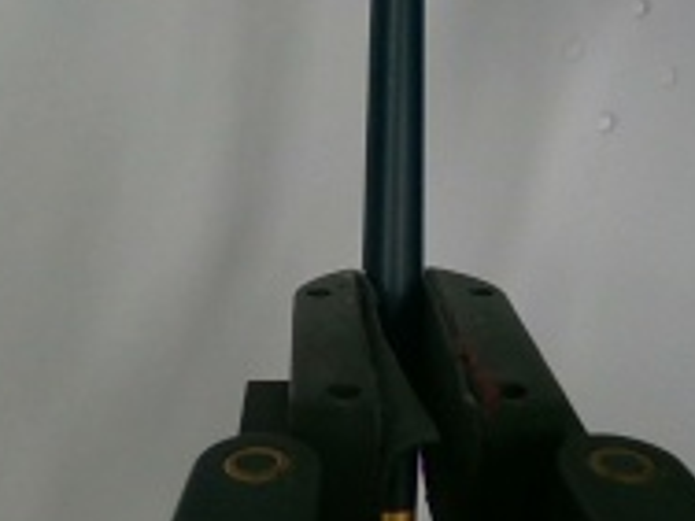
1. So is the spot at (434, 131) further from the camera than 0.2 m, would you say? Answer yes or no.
No.
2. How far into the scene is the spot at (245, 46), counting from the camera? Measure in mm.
156 mm or so.
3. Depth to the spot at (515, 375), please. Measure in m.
About 0.080 m from the camera.
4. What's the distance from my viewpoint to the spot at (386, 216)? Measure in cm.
9.5 cm.
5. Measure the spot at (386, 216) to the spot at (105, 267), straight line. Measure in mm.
~82 mm
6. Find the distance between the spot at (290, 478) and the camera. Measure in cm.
Roughly 6.7 cm from the viewpoint.
